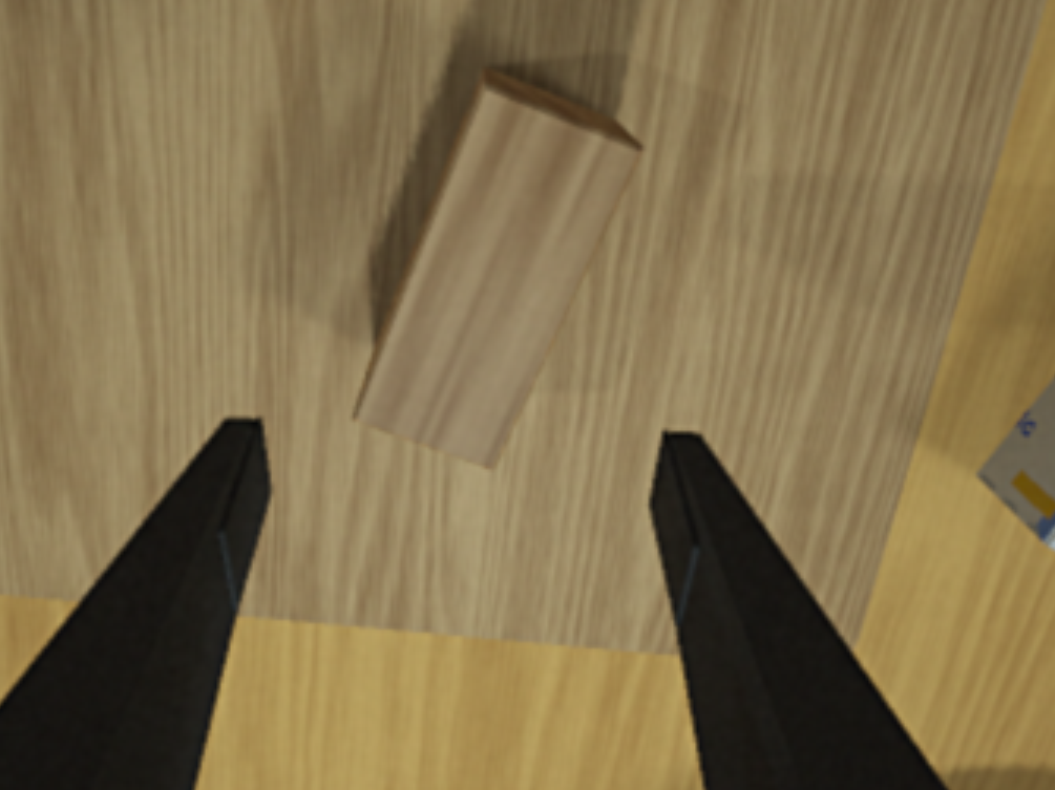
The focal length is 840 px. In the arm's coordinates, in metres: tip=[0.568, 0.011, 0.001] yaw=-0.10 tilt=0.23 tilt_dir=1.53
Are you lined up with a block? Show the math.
Block: pixel (496, 269)
Spot straight below the gripper: (471, 282)
Offset right in the picture: about 0.006 m
Offset up in the picture: about 0.003 m
Picture right, in the arm's axes = (cos(yaw), sin(yaw)) = (cos(-0.10), sin(-0.10)) = (0.995, -0.100)
Picture up, in the arm's axes = (-sin(yaw), cos(yaw)) = (0.100, 0.995)
Move = offset right * picture right + offset up * picture up = 0.006 * (0.995, -0.100) + 0.003 * (0.100, 0.995) = (0.006, 0.002) m
Target = tip + move = (0.568, 0.011) + (0.006, 0.002) = (0.574, 0.013) m
Length of the move = sqrt(0.006^2 + 0.002^2) = 0.006 m
Lined up (within 0.02 m)? 0.006 < 0.02, so yes
